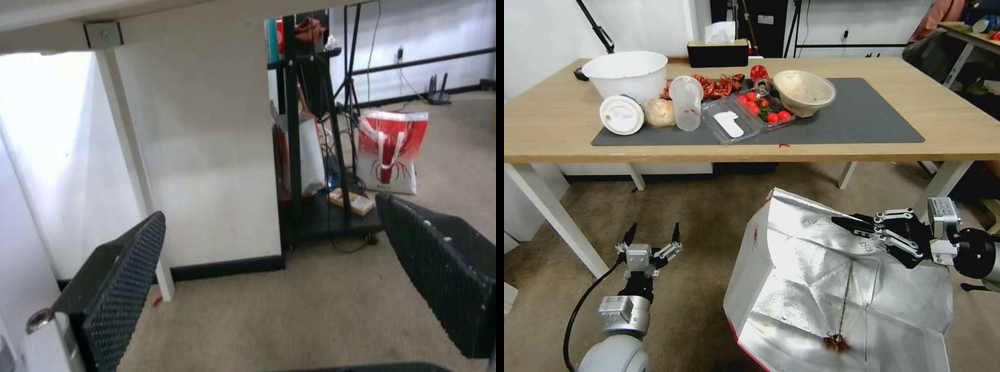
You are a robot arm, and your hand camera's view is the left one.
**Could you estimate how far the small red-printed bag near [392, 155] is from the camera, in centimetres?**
It's about 125.9 centimetres away.

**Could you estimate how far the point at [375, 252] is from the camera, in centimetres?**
It's about 99.8 centimetres away.

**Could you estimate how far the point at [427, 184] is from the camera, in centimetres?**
It's about 136.8 centimetres away.

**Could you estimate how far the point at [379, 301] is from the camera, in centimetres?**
It's about 81.4 centimetres away.

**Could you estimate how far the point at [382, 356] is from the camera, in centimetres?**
It's about 67.6 centimetres away.

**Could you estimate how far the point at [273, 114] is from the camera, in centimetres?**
It's about 114.8 centimetres away.

